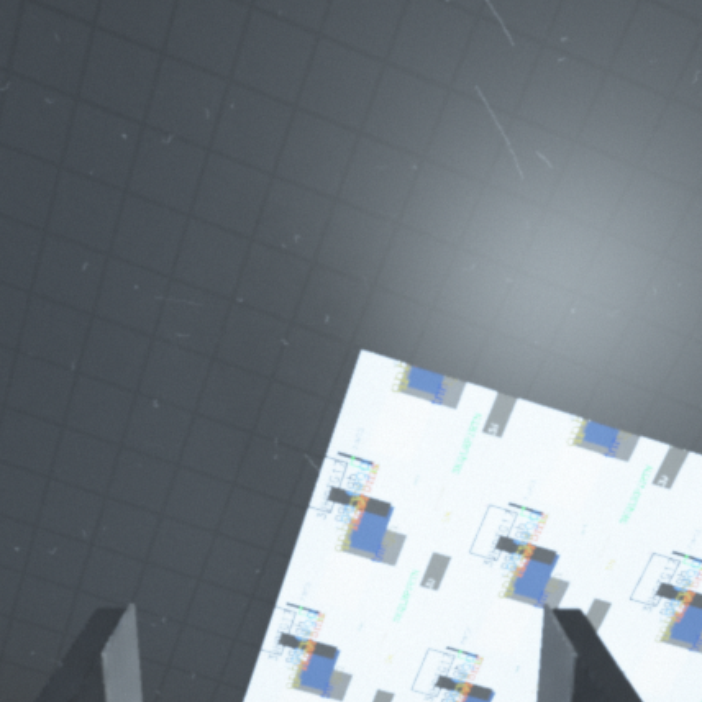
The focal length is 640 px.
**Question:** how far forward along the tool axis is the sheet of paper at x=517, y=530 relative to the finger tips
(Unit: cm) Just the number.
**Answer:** 12.7

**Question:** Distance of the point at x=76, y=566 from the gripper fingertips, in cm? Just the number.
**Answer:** 17.5

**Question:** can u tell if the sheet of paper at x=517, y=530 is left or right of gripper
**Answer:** right

